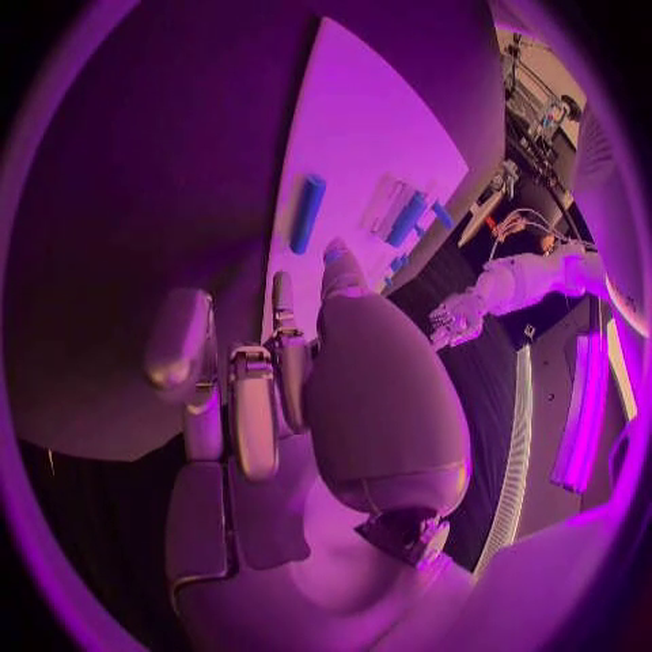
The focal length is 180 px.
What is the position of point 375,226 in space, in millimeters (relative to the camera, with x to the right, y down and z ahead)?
(60, -88, 187)

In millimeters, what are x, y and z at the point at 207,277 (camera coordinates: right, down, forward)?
(-83, -27, 116)

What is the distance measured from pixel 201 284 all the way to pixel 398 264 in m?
0.338

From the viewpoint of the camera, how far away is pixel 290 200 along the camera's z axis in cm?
11.5

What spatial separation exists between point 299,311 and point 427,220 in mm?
282

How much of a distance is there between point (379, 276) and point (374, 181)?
24.2cm

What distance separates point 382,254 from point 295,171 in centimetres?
23.1

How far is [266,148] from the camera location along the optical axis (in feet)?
0.267

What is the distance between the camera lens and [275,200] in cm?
11.1

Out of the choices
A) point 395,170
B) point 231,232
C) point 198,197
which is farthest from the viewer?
point 395,170

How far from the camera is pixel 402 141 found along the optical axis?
0.125 m

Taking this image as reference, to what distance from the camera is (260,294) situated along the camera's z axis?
17.2 cm

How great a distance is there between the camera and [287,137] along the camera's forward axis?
0.271ft

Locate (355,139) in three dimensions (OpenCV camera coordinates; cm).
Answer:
(2.4, -10.6, 10.4)

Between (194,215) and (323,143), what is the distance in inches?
3.37

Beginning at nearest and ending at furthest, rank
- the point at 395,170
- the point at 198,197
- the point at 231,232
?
the point at 198,197 → the point at 231,232 → the point at 395,170

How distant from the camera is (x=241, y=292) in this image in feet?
0.500

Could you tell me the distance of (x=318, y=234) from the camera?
0.162m

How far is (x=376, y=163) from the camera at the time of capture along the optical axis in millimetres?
133

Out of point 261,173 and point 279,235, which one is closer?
point 261,173

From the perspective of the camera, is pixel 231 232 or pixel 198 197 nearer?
pixel 198 197

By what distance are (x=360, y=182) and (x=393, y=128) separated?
48mm
